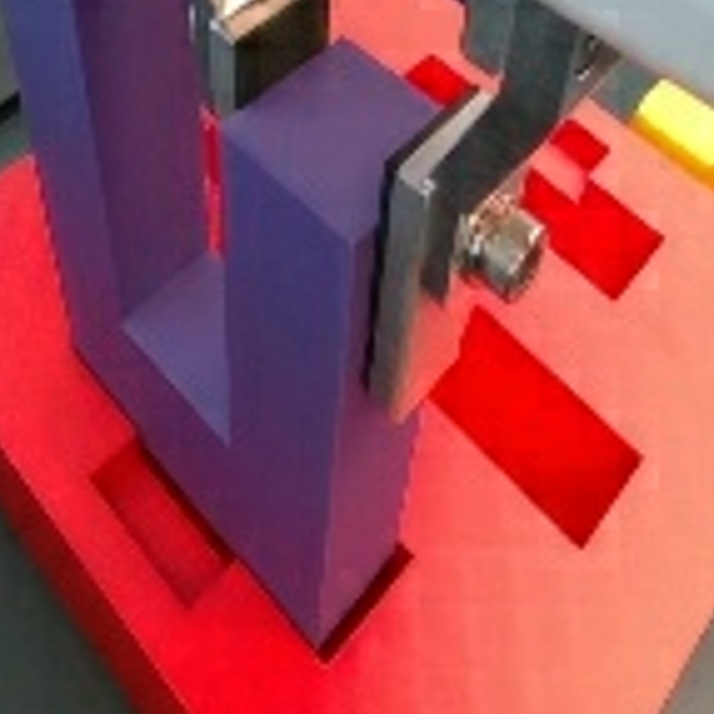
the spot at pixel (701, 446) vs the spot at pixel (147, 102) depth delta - 0.07 m.
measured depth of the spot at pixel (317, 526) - 0.16 m.
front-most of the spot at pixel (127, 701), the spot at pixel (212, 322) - The spot at pixel (212, 322).
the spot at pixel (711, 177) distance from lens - 0.34 m.
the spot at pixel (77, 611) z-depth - 0.23 m.
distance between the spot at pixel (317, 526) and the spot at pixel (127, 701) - 0.11 m.
